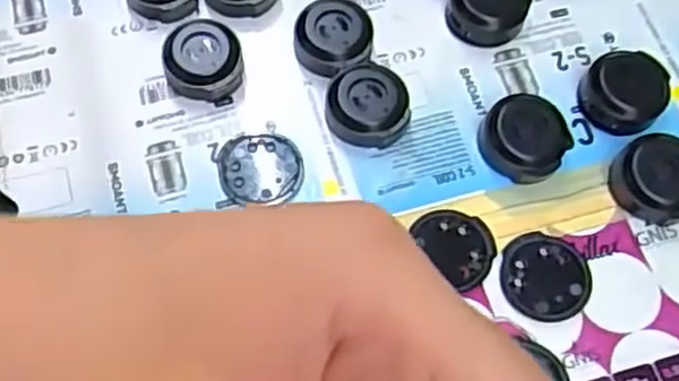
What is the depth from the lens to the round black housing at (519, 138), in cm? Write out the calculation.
Edges: (477, 139), (573, 139)
Real span parallel to the image plane ≈ 3.4 cm
Apparent span = 573 - 477 = 96 px
Focal length ≈ 770 px
Distance from the camera = focal length · real span / apparent span = 770 · 3.4 / 96 = 27.3 cm
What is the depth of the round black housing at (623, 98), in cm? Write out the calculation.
Edges: (576, 93), (671, 93)
Real span parallel to the image plane ≈ 3.4 cm
Apparent span = 671 - 576 = 95 px
Distance from the camera = focal length · real span / apparent span = 770 · 3.4 / 95 = 27.6 cm
